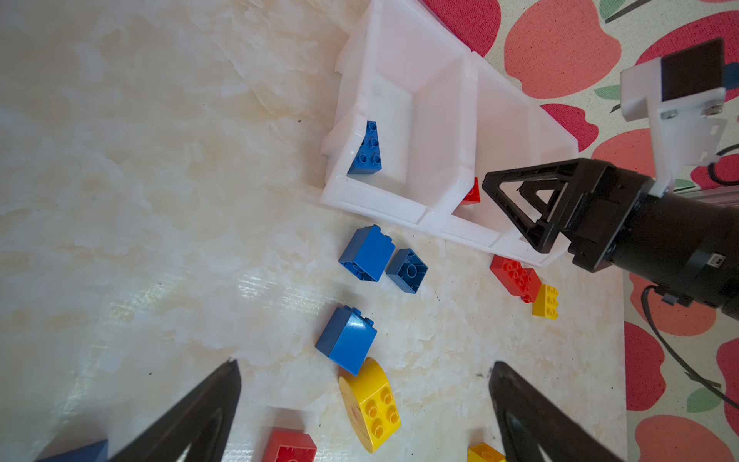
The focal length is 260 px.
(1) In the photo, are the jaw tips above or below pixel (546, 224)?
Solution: The jaw tips appear below pixel (546, 224) in the photo.
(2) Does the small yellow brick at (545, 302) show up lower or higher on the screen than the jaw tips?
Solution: In the shot, the small yellow brick at (545, 302) appears higher than the jaw tips.
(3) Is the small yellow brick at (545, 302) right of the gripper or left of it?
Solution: To reach the small yellow brick at (545, 302), the hand has to go right.
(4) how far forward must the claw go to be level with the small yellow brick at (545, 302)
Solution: The axial distance from the jaws to the small yellow brick at (545, 302) is 24 centimetres.
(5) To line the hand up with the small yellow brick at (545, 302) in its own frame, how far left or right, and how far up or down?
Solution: The in-plane displacement from the gripper axis to the small yellow brick at (545, 302) amounts to 27 centimetres right and 19 centimetres down.
